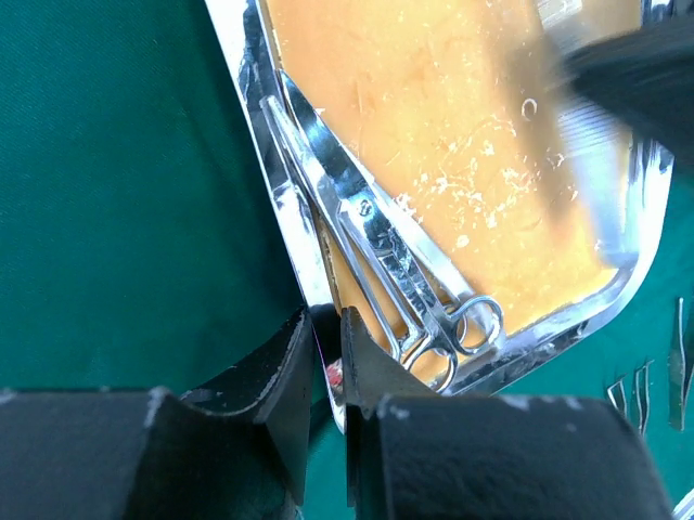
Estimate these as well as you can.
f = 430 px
<question>How far is the surface at [403, 268] from me, looking through this camera?
a) 15cm
b) 8cm
c) 4cm
d) 2cm</question>
<answer>a) 15cm</answer>
<question>Report the depth value at the surface at [210, 347].
a) 8cm
b) 3cm
c) 14cm
d) 5cm</question>
<answer>c) 14cm</answer>
<question>Could you estimate how far the surface at [664, 112] is from the camera?
a) 12cm
b) 16cm</question>
<answer>a) 12cm</answer>
<question>Work out which of the surface at [541, 362] and the surface at [60, 308] is closer to the camera.
a) the surface at [60, 308]
b) the surface at [541, 362]</question>
<answer>a) the surface at [60, 308]</answer>
<question>From the surface at [210, 347], how far is the surface at [151, 363] in centimetres? No need to be exact.</question>
<answer>2cm.</answer>
<question>Do you think the surface at [290, 398] or the surface at [151, 363] is closer to the camera?
a) the surface at [151, 363]
b) the surface at [290, 398]</question>
<answer>b) the surface at [290, 398]</answer>
<question>How far is the surface at [60, 308] to the surface at [664, 112]?
a) 30cm
b) 17cm</question>
<answer>b) 17cm</answer>
